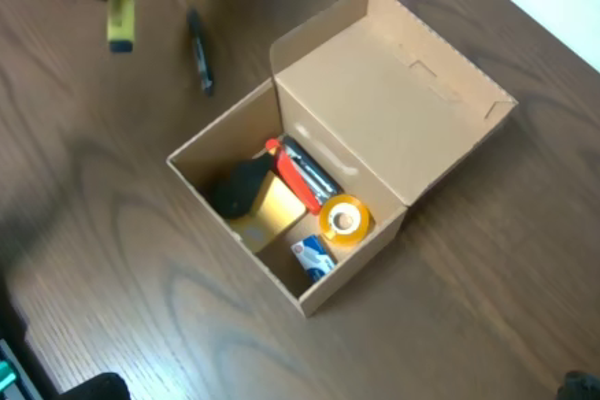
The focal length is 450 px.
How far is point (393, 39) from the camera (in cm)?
46.5
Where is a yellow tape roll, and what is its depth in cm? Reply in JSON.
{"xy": [344, 218], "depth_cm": 50.2}
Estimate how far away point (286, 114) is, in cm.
48.7
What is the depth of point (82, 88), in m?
0.560
